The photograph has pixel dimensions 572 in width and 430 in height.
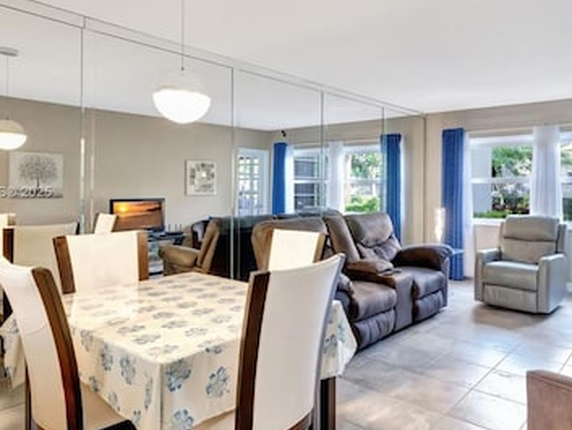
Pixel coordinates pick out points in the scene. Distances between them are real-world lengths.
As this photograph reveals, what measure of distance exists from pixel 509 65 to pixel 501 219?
8.77 ft

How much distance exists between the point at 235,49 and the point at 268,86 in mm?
781

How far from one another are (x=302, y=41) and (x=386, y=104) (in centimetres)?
257

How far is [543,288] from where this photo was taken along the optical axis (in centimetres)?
394

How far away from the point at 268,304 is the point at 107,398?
2.15 feet

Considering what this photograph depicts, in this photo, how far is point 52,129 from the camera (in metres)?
3.21

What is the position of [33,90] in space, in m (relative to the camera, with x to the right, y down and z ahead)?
(-1.64, -0.85, 3.23)

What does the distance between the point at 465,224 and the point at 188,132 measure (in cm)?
391

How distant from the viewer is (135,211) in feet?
11.7

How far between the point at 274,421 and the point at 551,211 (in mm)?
4668

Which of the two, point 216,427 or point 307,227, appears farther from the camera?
point 307,227

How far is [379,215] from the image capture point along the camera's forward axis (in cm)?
475

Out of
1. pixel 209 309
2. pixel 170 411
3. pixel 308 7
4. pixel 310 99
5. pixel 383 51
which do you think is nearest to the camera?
pixel 170 411

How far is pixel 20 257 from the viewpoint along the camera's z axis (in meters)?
3.04

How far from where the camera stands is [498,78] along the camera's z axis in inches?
155

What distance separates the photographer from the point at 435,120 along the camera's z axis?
6.06 metres

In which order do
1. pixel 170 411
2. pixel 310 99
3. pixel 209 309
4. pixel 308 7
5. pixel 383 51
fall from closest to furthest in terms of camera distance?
pixel 170 411 < pixel 209 309 < pixel 308 7 < pixel 383 51 < pixel 310 99

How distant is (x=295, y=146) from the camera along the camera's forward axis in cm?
467

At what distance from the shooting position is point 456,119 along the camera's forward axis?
5.83 m

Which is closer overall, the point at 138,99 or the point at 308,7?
the point at 308,7

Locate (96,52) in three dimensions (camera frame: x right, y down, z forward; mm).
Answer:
(-1290, -1149, 3293)

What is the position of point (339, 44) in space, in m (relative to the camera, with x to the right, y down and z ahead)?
(0.43, -1.32, 3.28)

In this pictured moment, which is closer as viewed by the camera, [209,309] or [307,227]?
[209,309]
